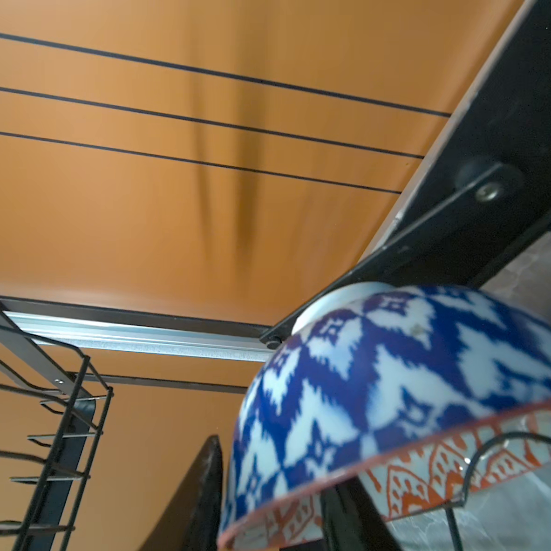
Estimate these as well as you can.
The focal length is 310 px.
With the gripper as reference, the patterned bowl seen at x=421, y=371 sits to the right.
